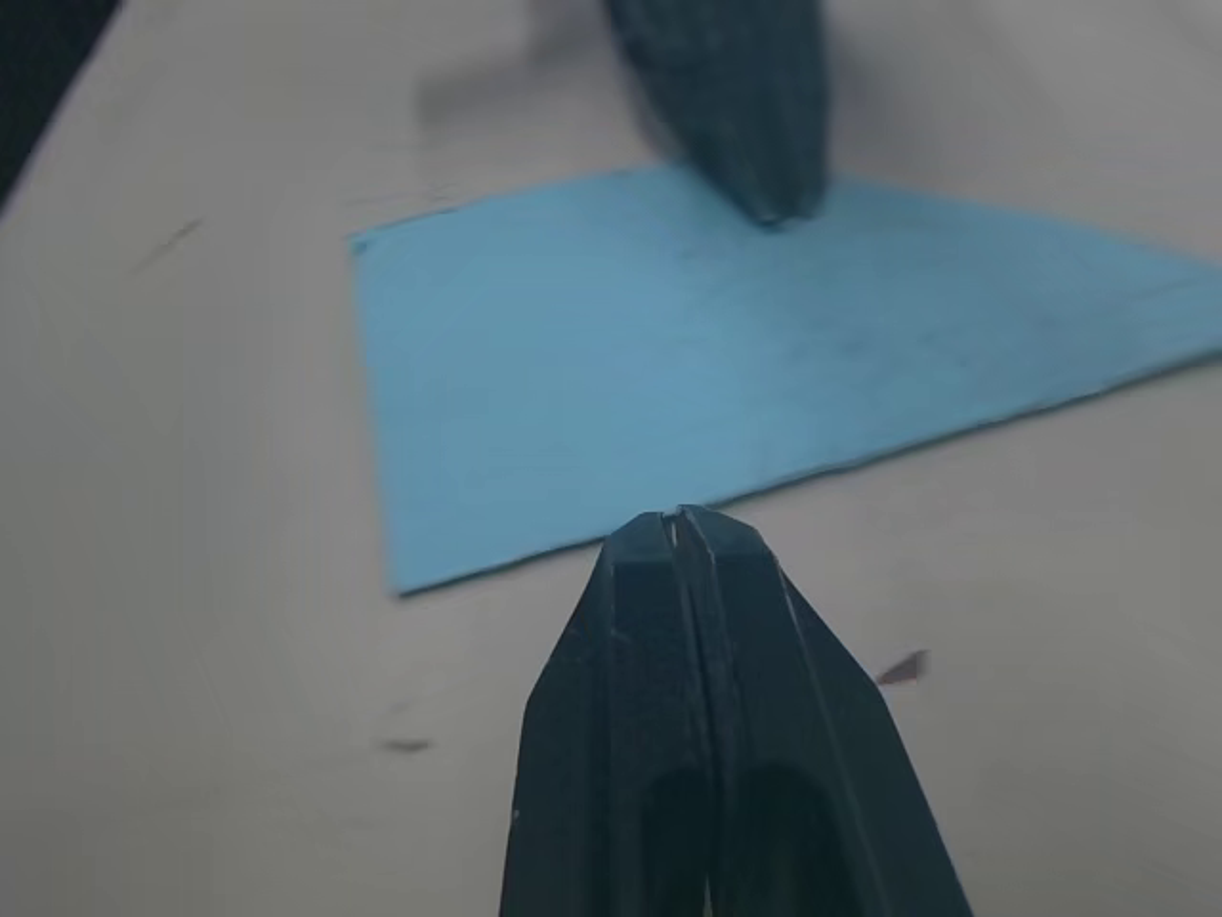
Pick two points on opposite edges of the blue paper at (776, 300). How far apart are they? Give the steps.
Physical span ~ 12.1 cm
Endpoints: (373, 416), (1053, 221)
Span in pixels = sqrt((1053 - 373)**2 + (416 - 221)**2) = 707 px
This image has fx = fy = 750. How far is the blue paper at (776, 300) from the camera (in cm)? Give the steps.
Distance from the camera = focal length * physical span / span in pixels = 750 * 12.1 / 707 = 12.8 cm
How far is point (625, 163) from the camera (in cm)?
14.9
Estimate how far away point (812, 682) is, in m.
0.066
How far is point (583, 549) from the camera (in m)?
0.107
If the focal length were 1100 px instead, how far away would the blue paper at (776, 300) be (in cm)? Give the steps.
Distance from the camera = focal length * physical span / span in pixels = 1100 * 12.1 / 707 = 18.8 cm
